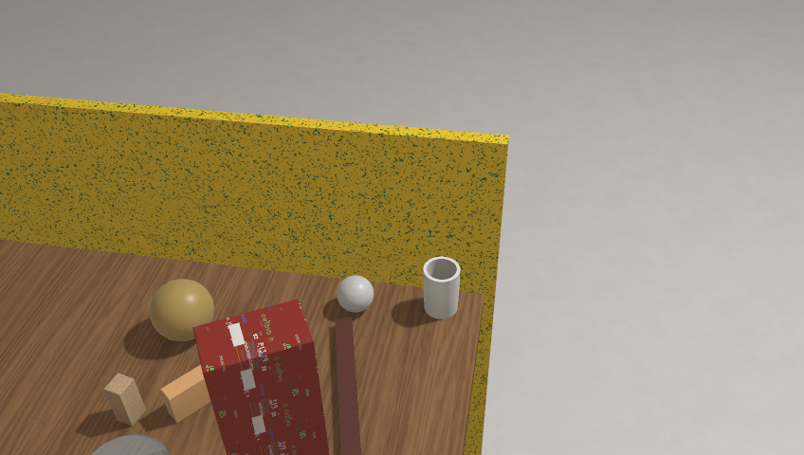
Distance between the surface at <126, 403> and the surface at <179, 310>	111 mm
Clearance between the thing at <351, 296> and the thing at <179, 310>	139 mm
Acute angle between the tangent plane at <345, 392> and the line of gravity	90°
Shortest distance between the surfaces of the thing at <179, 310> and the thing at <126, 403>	74 mm
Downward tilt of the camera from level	40°
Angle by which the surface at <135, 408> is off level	90°
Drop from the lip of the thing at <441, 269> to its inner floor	59 mm
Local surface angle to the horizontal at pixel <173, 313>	50°
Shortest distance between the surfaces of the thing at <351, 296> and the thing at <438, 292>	58 mm
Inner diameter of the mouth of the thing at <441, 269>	34 mm
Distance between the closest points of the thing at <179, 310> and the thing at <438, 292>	238 mm
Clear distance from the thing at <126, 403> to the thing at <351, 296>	236 mm
